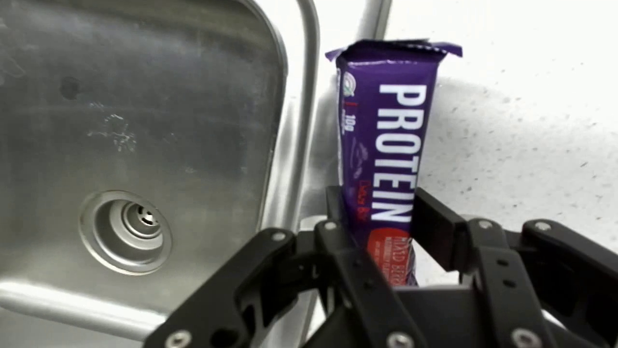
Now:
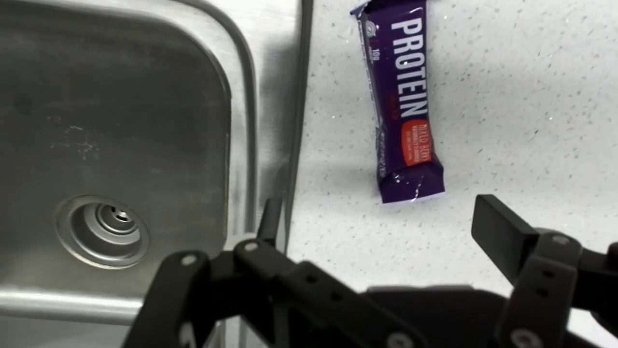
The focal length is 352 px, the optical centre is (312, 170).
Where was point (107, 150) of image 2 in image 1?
[144, 143]
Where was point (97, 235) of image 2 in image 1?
[119, 236]
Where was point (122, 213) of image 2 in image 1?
[148, 216]
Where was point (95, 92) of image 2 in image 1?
[142, 81]
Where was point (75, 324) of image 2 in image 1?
[80, 330]
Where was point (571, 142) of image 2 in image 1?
out of view
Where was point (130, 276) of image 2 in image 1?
[145, 285]
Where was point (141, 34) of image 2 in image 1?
[196, 23]
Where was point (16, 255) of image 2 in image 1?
[35, 247]
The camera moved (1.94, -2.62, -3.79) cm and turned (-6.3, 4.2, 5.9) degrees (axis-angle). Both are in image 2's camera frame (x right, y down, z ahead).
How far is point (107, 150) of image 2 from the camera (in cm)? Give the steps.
In image 1: (144, 143)
Lens distortion: small
With the camera's turn undone = (144, 143) rotated by (6.3, -4.2, -5.9) degrees = (105, 122)
Parallax in y = 122 - 150 = -28 px
Pixels from centre = 122 - 170 = -48 px
Depth = (focal length * move down - pixels from centre * move ahead) / parallax = (352 * (-2.62) - (-48) * (-3.79)) / (-28) = (-922.24 - 181.92) / (-28) = -1104.16 / (-28) = 39.4 cm
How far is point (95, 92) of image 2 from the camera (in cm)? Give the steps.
In image 1: (142, 81)
Lens distortion: small
With the camera's turn undone = (142, 81) rotated by (6.3, -4.2, -5.9) degrees = (92, 55)
Parallax in y = 55 - 92 = -37 px
Pixels from centre = 55 - 170 = -115 px
Depth = (focal length * move down - pixels from centre * move ahead) / parallax = (352 * (-2.62) - (-115) * (-3.79)) / (-37) = (-922.24 - 435.85) / (-37) = -1358.09 / (-37) = 36.7 cm
